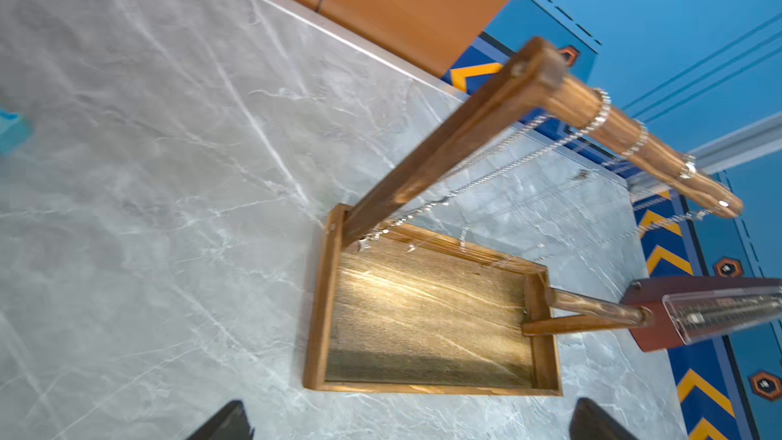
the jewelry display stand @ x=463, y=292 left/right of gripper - Right.
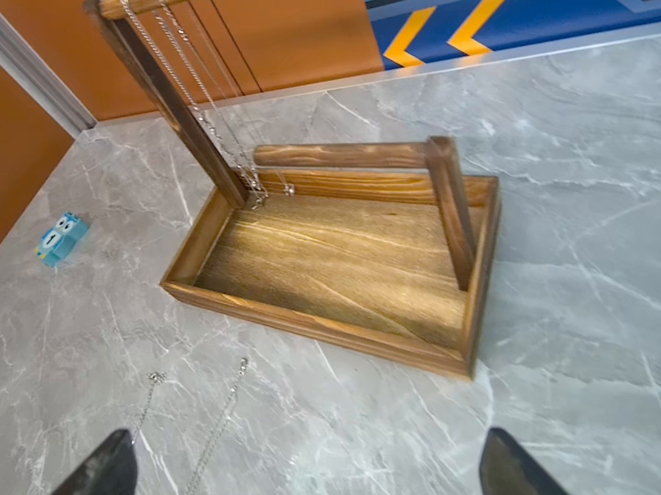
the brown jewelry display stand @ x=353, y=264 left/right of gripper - Right.
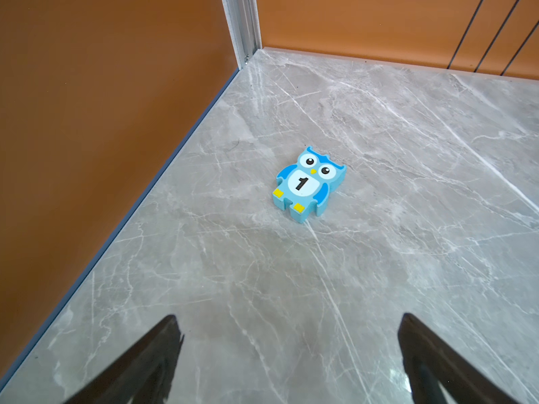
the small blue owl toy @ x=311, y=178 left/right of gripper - Right.
